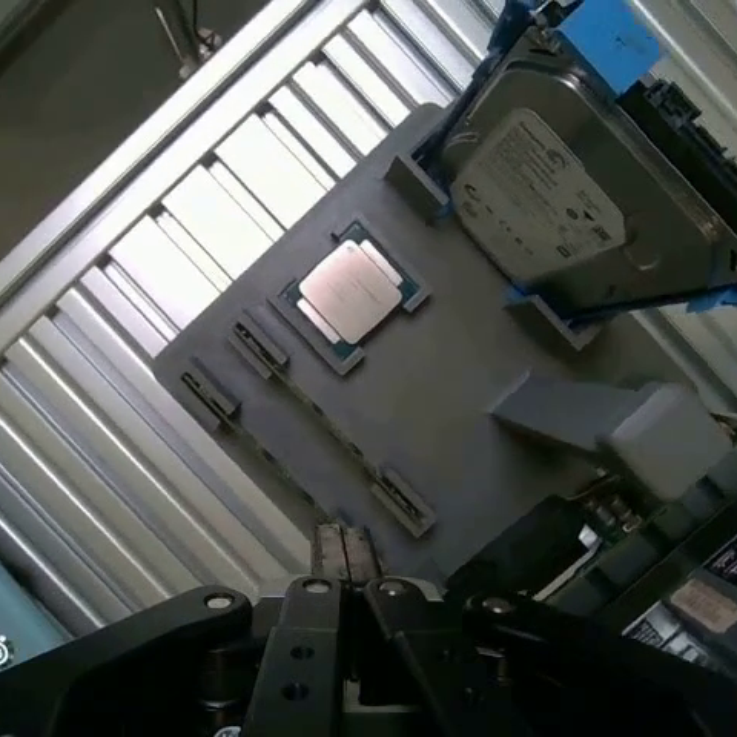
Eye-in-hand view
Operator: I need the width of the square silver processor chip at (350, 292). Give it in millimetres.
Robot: Approximately 49 mm.
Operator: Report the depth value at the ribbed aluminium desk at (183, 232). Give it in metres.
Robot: Approximately 0.333 m.
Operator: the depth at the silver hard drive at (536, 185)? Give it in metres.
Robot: Approximately 0.226 m.
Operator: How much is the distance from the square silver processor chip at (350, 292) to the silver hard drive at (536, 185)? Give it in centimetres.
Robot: Approximately 10.6 cm.
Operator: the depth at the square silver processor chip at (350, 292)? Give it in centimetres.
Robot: Approximately 30.7 cm.
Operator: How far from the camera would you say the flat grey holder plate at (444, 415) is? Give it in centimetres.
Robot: Approximately 32.2 cm.
